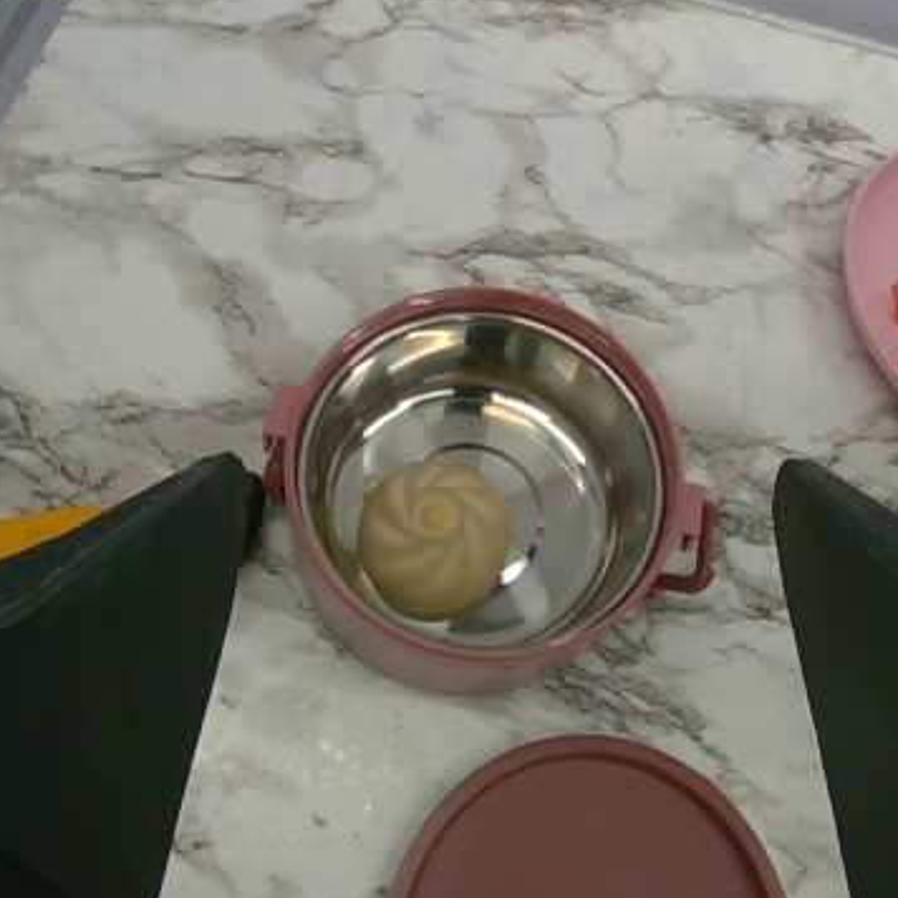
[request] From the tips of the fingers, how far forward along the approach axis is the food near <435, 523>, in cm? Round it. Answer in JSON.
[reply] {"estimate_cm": 11}
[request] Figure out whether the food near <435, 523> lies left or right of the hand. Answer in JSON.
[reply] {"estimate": "left"}
